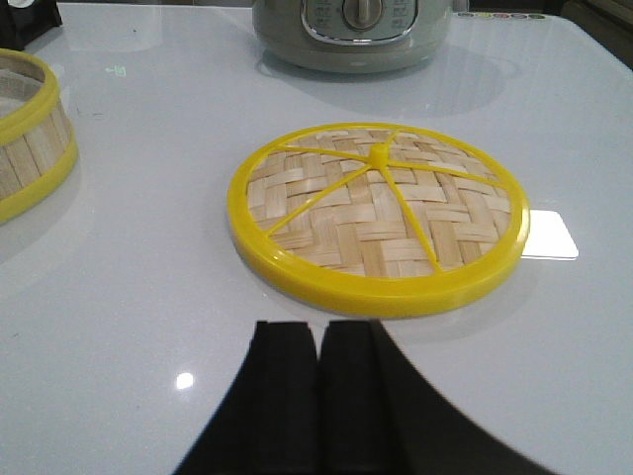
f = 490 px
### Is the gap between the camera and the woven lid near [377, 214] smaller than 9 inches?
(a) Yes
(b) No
b

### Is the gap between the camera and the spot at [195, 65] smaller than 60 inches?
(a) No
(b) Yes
b

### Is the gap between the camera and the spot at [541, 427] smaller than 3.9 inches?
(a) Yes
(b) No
b

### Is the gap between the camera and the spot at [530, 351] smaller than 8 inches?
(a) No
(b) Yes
a

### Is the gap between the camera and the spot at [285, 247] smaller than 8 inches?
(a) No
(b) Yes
a

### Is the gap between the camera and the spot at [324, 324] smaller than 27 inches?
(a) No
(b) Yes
b

